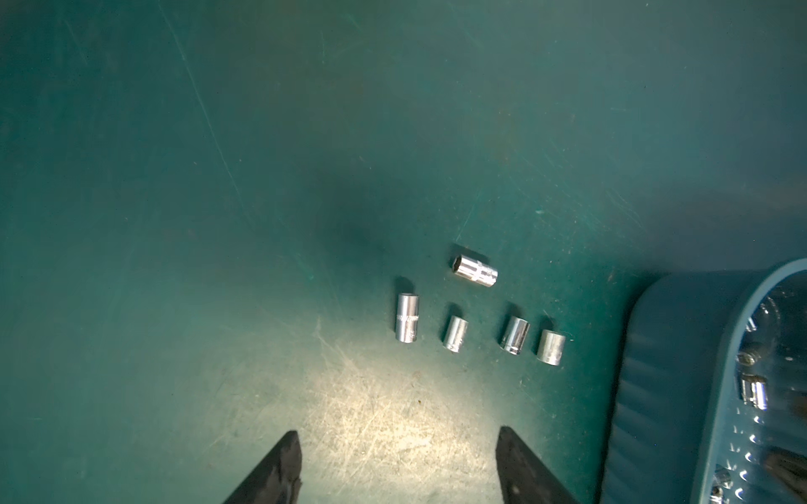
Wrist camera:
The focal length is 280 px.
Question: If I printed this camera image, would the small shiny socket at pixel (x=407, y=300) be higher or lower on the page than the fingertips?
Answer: higher

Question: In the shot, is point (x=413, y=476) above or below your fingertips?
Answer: below

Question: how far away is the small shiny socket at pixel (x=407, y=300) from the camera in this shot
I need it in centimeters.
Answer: about 15.8 cm

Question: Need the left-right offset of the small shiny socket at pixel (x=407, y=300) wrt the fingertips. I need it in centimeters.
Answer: right 0.4 cm

